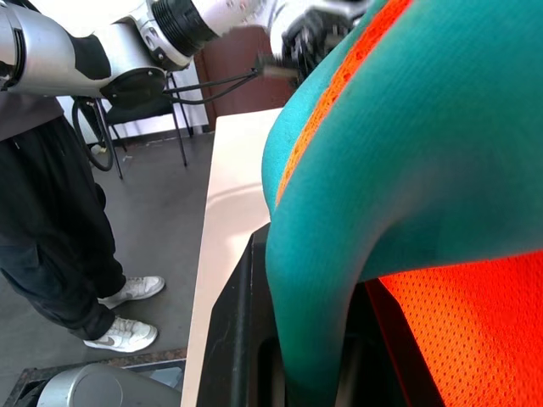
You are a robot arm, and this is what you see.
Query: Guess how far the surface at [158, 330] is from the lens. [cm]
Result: 105.3 centimeters
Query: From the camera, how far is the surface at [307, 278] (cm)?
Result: 5.4 centimeters
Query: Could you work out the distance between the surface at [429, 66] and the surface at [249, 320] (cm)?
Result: 5.1 centimeters
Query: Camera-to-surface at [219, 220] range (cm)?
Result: 43.2 centimeters
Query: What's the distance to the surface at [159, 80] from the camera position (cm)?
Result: 34.5 centimeters
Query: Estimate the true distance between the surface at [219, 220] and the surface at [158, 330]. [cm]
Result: 78.1 centimeters
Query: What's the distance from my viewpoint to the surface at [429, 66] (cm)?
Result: 5.2 centimeters
